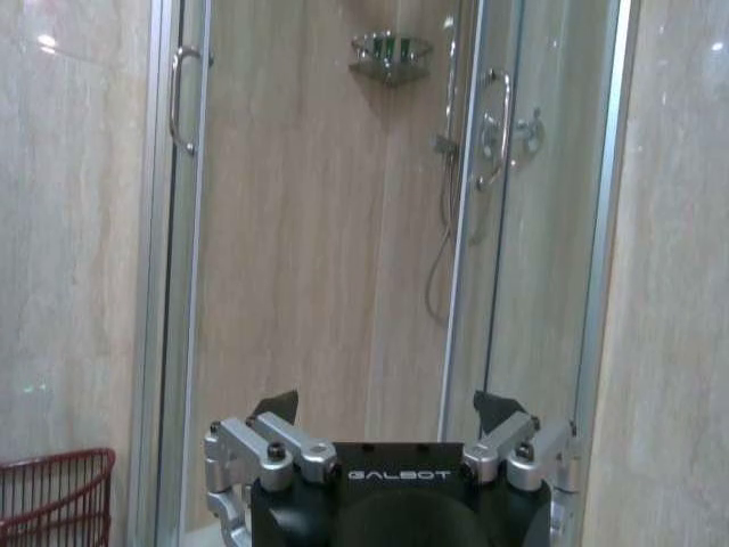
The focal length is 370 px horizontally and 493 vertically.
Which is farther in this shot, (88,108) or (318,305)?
(318,305)

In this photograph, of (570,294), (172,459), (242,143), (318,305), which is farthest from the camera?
(318,305)

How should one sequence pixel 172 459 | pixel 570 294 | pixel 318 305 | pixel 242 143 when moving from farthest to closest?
pixel 318 305, pixel 242 143, pixel 570 294, pixel 172 459

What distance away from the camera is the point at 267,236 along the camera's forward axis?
4.063 ft

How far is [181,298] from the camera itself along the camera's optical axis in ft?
2.320

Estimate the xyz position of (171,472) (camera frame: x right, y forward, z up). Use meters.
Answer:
(-0.379, 0.715, -0.282)

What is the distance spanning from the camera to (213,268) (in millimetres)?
1145

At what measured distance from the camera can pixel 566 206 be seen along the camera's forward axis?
889 mm

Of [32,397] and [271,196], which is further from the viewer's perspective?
[271,196]

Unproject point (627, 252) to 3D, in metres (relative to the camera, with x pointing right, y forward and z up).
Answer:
(0.556, 0.783, 0.042)

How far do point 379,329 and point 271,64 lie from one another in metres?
0.791

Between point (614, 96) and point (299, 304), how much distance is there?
3.293 feet

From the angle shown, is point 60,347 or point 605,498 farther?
point 60,347

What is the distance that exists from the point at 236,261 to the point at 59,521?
68.2cm

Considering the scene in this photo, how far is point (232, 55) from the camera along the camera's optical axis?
1133 mm

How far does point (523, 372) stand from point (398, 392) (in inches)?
19.20

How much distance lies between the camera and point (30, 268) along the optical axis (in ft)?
2.987

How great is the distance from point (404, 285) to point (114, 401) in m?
0.926

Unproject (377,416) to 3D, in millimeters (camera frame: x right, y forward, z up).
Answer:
(42, 1403, -391)

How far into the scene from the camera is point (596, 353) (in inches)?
32.32

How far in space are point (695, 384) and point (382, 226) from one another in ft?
3.280

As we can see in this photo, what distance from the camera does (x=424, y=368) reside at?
1235mm

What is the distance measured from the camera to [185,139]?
2.322 feet
